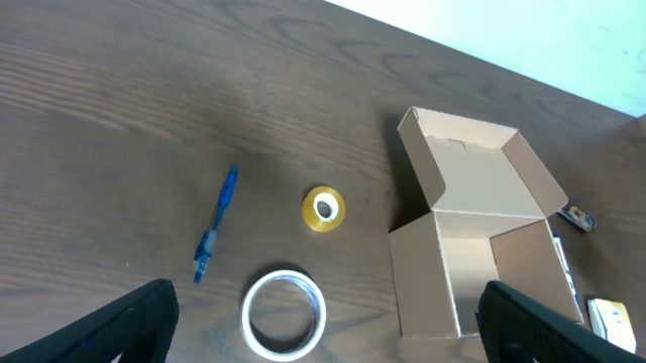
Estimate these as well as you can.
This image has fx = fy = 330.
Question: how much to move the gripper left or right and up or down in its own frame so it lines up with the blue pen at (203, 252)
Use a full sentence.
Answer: The in-plane displacement from the gripper axis to the blue pen at (203, 252) amounts to 131 millimeters left and 152 millimeters down.

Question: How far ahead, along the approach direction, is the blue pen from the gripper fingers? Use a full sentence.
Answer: For the fingertips to be even with the blue pen, the arm must advance 213 millimeters.

